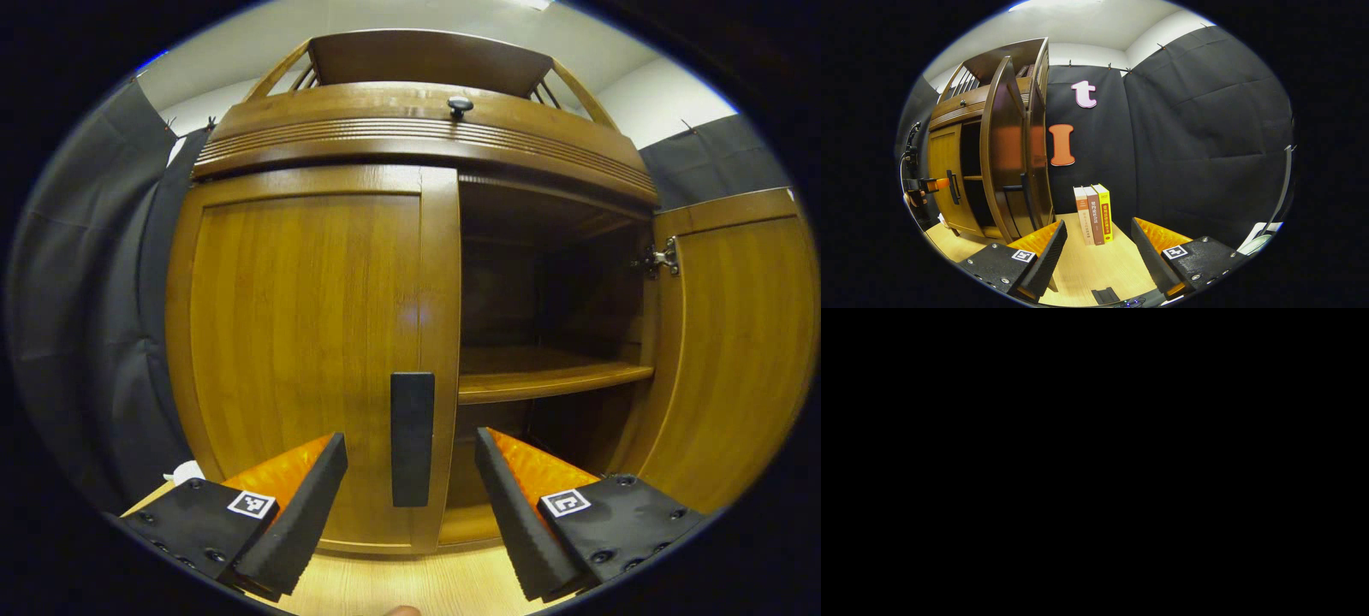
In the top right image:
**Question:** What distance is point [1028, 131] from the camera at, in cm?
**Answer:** approx. 39.1 cm

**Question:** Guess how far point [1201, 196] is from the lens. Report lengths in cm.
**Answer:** approx. 55.8 cm

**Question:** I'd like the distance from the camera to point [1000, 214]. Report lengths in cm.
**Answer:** approx. 11.5 cm

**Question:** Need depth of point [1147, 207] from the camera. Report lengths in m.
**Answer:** approx. 0.990 m

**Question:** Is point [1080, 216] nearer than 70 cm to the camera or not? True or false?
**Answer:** true

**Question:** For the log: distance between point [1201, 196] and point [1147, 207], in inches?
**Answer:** approx. 20.0 in

